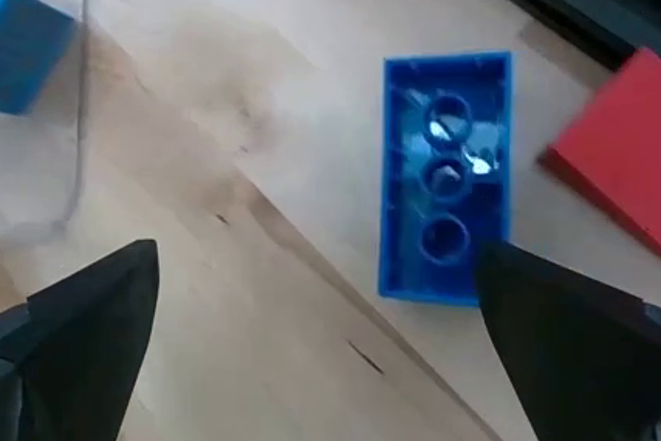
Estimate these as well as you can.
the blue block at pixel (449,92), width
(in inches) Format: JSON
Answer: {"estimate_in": 1.2}
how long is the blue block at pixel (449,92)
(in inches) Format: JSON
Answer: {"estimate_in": 2.5}
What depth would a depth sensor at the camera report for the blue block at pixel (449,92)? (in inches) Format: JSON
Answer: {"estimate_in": 5.1}
